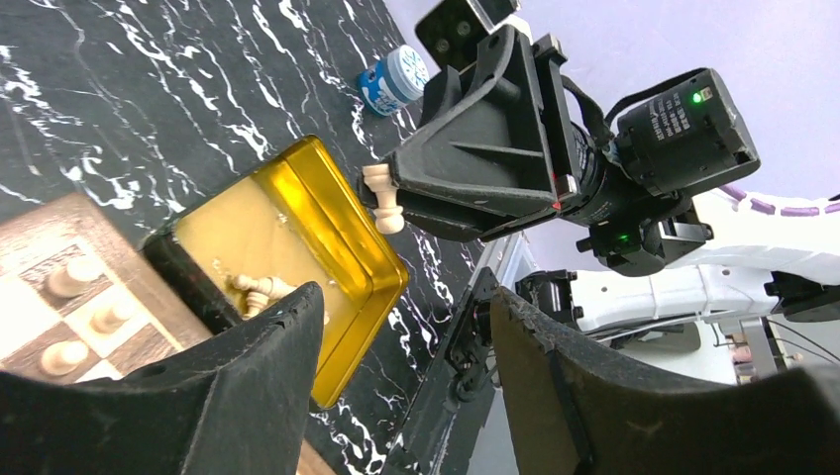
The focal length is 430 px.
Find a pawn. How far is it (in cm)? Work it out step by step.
Location: (374, 172)
Opposite edges: (375, 165), (393, 232)
Apparent span = √((393 - 375)² + (232 - 165)²) = 69 px
Physical span ≈ 2.7 cm
Depth = focal length × physical span / apparent span = 430 × 2.7 / 69 = 16.8 cm
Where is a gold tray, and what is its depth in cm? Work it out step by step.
Location: (284, 227)
Opposite edges: (240, 181), (373, 336)
Apparent span = √((373 - 240)² + (336 - 181)²) = 204 px
Physical span ≈ 17.5 cm
Depth = focal length × physical span / apparent span = 430 × 17.5 / 204 = 36.9 cm
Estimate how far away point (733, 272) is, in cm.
43.5
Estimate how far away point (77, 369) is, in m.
0.222
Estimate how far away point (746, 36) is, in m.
0.551
